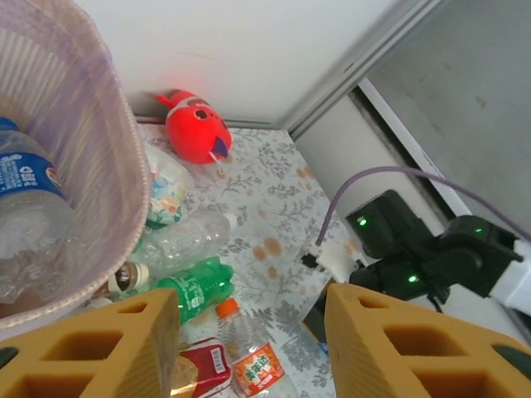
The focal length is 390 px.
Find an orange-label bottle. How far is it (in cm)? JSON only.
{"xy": [259, 372], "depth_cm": 47.5}
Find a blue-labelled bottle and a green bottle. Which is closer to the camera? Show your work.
Blue-labelled bottle: at (22, 231), depth ≈ 21.8 cm
Green bottle: at (203, 286), depth ≈ 49.1 cm
Compare the depths: 21.8 < 49.1
Closer: blue-labelled bottle
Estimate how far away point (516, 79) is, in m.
0.759
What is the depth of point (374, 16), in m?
0.855
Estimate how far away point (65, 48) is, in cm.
27.6
